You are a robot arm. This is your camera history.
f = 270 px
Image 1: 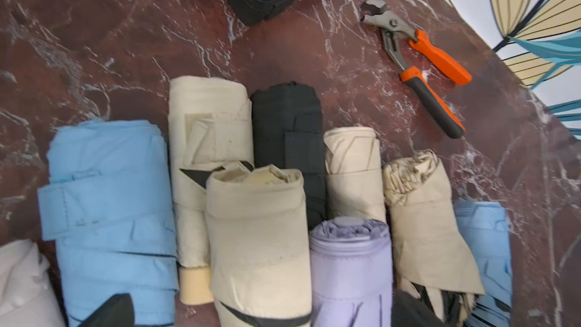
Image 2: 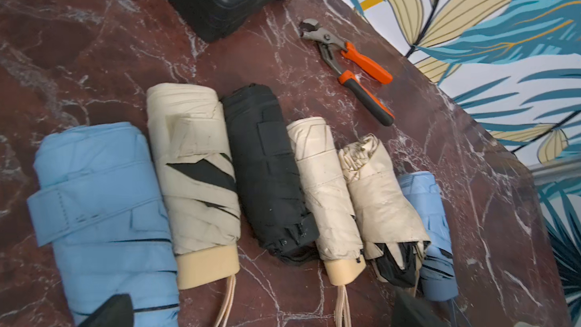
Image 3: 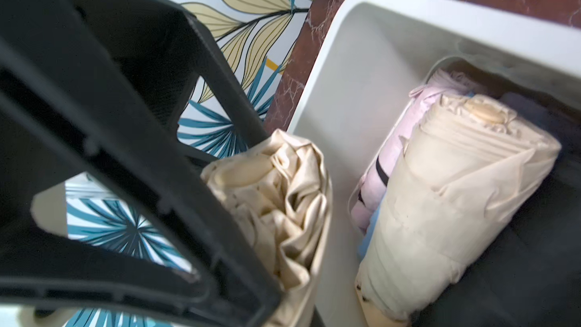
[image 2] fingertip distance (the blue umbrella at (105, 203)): 13.2 cm
